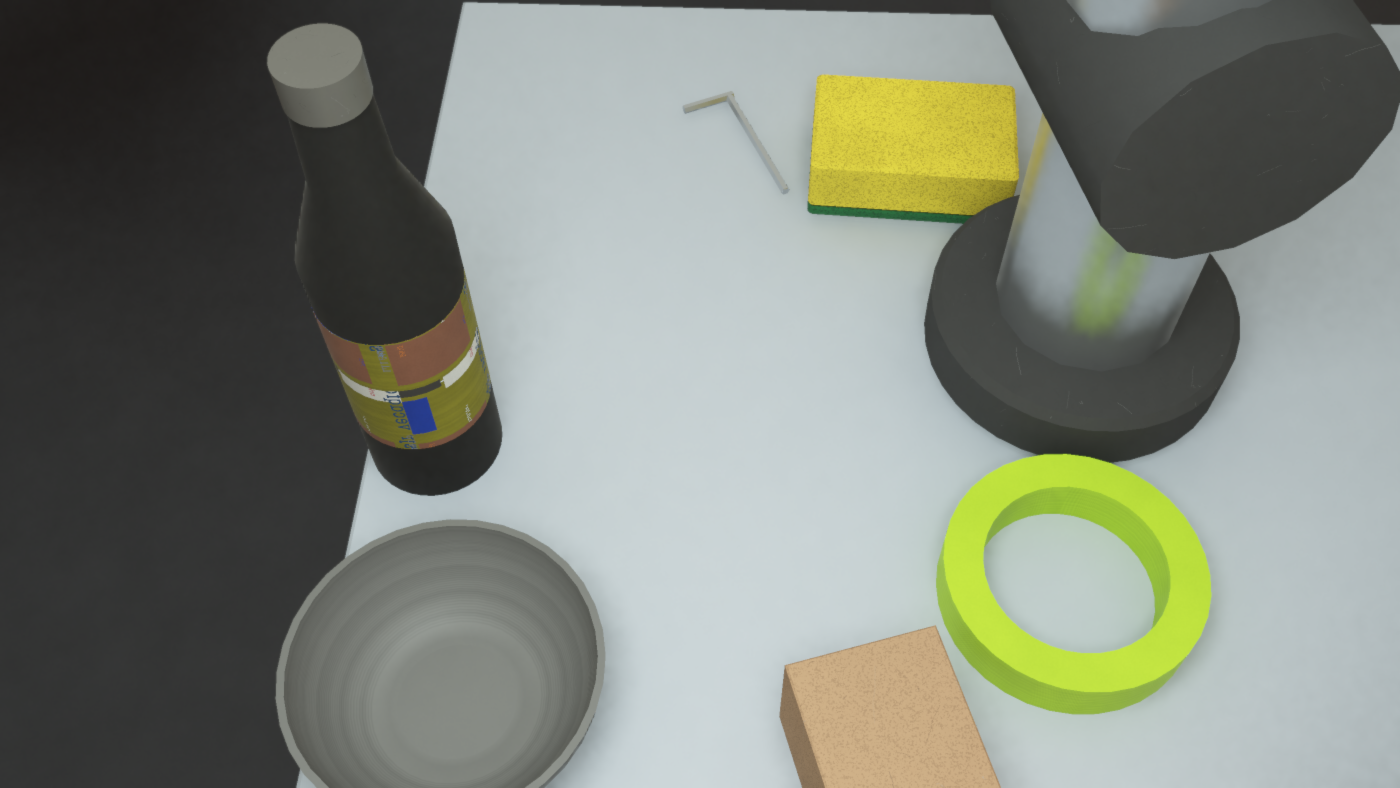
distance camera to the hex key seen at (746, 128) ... 731 mm
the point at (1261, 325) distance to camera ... 660 mm
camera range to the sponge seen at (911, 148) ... 677 mm
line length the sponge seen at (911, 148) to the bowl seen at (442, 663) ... 333 mm
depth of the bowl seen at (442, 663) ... 563 mm
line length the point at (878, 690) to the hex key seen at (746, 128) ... 342 mm
